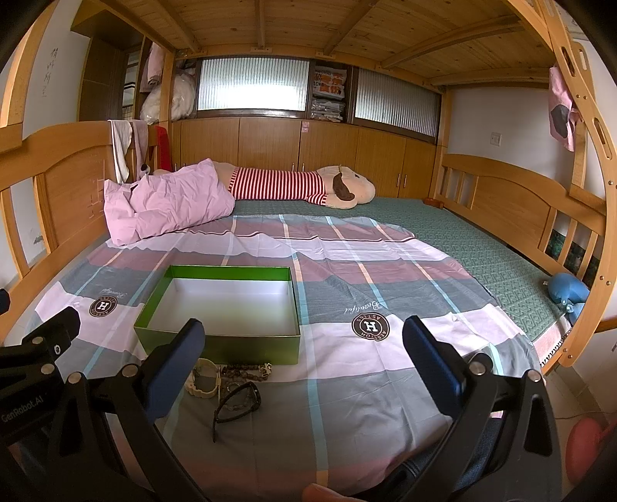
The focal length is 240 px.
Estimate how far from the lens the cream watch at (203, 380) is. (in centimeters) about 31 cm
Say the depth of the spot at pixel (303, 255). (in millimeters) about 675 mm
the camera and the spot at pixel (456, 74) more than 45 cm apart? yes
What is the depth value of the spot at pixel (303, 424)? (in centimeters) about 27 cm
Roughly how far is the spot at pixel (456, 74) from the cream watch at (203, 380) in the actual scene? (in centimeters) about 188 cm
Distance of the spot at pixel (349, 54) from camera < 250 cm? yes
